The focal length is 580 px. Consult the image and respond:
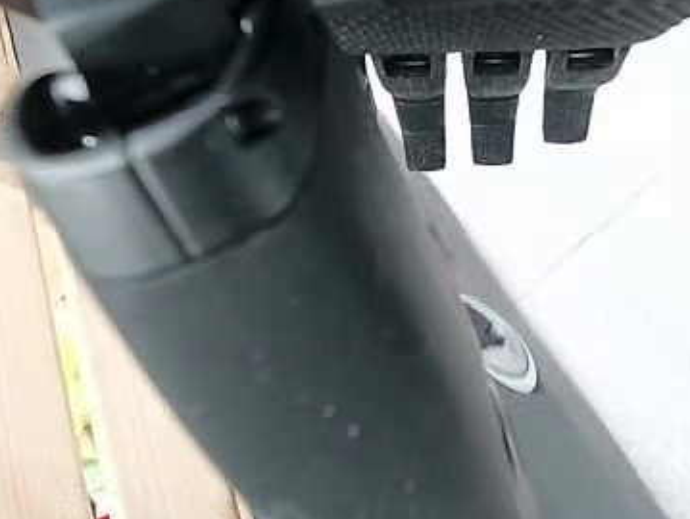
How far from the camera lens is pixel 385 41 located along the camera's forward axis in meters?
0.075

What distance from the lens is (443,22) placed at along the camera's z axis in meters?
0.069

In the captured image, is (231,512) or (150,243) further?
(231,512)

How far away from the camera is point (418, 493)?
8.5cm

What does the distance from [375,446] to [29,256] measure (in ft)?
1.268

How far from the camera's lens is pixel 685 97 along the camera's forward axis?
1.820 ft

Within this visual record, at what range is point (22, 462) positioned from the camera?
0.324m

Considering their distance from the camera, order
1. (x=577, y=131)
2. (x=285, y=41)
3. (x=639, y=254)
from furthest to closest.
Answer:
(x=639, y=254), (x=577, y=131), (x=285, y=41)

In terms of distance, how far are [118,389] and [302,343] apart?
33.7 cm

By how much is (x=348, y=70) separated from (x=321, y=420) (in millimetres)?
41

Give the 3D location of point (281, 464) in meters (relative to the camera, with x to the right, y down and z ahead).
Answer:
(-0.007, 0.025, 0.075)

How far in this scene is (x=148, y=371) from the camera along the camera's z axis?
6.9cm

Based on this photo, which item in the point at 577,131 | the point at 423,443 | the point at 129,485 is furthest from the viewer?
the point at 129,485

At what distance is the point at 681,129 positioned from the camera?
1.825ft

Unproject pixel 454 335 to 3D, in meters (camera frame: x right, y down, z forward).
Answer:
(0.015, 0.010, 0.079)

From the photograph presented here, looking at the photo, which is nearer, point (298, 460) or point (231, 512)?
point (298, 460)

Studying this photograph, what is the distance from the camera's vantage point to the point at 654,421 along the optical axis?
565 millimetres

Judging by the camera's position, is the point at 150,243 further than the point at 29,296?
No

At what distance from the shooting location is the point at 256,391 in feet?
0.222

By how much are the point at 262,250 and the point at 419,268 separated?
2.2 centimetres

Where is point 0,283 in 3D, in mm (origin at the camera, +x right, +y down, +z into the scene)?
(-203, 13, 382)

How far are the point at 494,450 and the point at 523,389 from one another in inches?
22.02

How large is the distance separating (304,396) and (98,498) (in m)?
0.305
